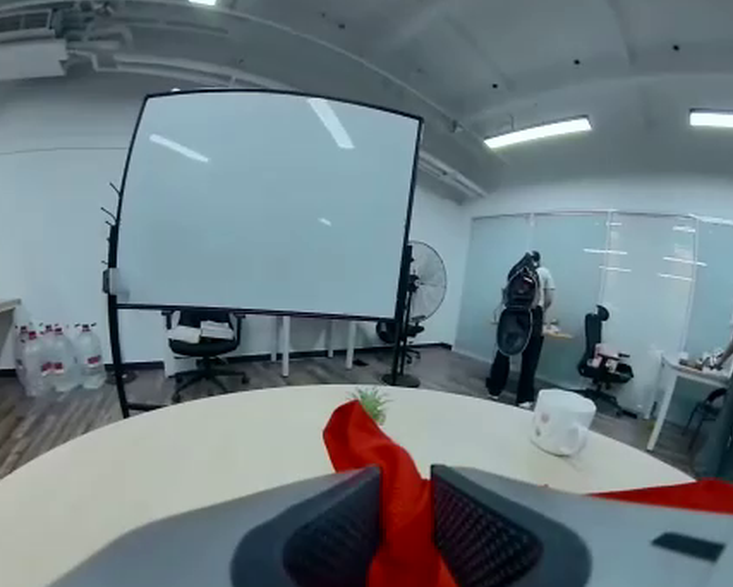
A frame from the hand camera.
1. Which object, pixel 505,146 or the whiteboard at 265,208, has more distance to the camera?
Pixel 505,146 is further away.
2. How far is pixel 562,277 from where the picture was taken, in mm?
The depth is 2898 millimetres.
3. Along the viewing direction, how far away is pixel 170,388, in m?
Estimated at 1.843 metres.
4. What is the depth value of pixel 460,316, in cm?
Somewhere near 426.7 centimetres.
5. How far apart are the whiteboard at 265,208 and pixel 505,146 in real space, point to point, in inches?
168.4 inches
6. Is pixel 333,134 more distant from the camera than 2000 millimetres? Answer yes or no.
No
